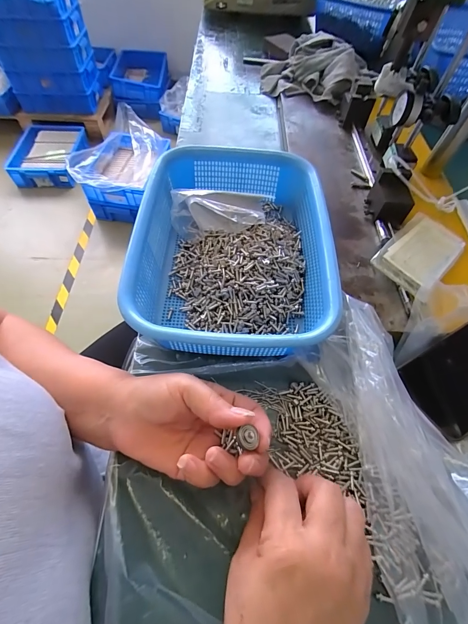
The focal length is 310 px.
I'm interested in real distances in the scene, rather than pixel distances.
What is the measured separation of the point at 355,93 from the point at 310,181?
0.867ft

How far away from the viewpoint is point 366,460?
11.02 inches

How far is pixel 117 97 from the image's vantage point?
2078mm

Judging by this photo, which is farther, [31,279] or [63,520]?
[31,279]

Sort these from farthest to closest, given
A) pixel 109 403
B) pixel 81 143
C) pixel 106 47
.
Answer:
pixel 106 47 > pixel 81 143 > pixel 109 403

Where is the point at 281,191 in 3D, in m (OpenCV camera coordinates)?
(0.069, -0.174, 0.443)

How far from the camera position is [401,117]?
386 mm

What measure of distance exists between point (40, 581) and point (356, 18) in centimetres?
106.4

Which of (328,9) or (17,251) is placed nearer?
(328,9)

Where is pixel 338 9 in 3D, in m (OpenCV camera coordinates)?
(0.248, -0.720, 0.730)

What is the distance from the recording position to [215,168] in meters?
0.43

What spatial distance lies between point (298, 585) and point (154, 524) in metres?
0.12

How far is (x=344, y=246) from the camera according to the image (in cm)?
40.0

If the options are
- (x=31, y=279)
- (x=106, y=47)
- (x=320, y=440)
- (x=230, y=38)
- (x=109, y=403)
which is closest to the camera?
(x=109, y=403)

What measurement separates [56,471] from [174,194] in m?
0.30

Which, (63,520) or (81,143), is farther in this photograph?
(81,143)

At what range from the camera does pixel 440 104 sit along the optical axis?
15.35 inches

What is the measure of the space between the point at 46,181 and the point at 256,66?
1.45 metres

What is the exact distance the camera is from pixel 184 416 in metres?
0.26

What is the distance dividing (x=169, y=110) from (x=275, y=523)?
2.33 m

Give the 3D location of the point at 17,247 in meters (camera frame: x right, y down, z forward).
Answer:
(-1.049, -0.315, 1.487)

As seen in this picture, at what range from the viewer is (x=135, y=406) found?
0.25m

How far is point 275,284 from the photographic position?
348mm
